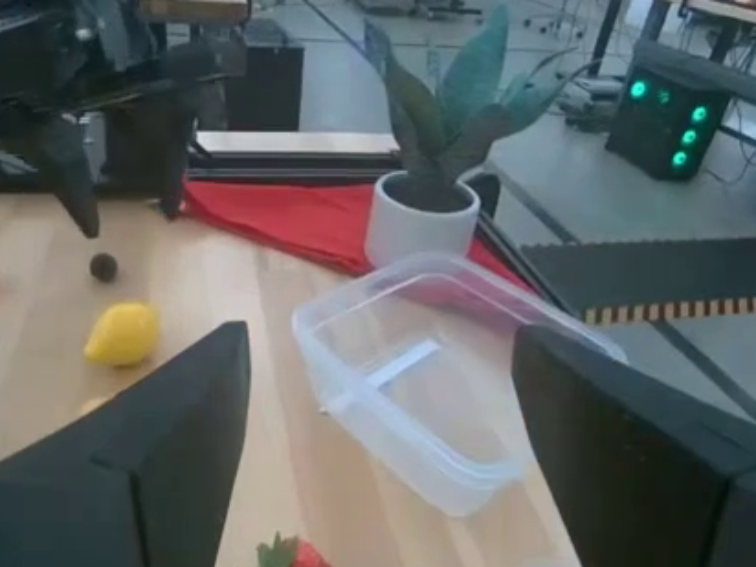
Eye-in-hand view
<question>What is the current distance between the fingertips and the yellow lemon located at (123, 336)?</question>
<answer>34.0 centimeters</answer>
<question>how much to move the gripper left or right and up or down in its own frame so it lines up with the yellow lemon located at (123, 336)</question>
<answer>left by 14.5 centimeters / down by 14.1 centimeters</answer>
